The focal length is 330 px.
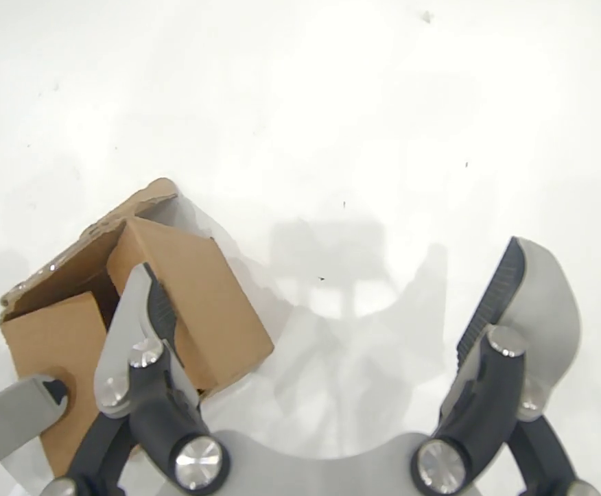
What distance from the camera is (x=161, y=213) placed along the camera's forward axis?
221 millimetres

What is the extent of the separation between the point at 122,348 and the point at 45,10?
13.35 inches

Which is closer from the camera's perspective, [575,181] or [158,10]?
[575,181]

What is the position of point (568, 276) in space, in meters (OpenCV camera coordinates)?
(0.149, 0.016, 0.173)

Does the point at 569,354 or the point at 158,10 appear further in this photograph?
the point at 158,10

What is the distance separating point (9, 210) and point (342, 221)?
0.249 metres

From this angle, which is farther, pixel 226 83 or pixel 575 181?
pixel 226 83

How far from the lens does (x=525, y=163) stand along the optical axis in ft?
0.607

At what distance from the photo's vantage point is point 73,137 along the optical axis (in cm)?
24.3

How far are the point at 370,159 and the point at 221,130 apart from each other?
10.1cm

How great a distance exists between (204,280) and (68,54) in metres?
0.235

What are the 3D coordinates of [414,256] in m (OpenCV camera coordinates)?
(0.068, 0.005, 0.189)

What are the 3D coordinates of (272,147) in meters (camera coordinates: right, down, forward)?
(-0.016, -0.065, 0.214)

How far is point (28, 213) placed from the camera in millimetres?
241

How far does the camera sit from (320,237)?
20.0 centimetres

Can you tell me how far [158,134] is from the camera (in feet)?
0.755

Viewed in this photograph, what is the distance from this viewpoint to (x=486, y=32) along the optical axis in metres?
0.199

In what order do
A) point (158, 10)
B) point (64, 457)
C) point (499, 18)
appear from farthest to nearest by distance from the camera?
point (158, 10) > point (499, 18) > point (64, 457)

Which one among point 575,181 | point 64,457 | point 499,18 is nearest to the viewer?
point 64,457

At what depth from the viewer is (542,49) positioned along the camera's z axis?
0.192 m

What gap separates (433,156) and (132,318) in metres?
0.180

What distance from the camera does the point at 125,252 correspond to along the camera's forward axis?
147 millimetres

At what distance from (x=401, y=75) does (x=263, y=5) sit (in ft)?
0.373
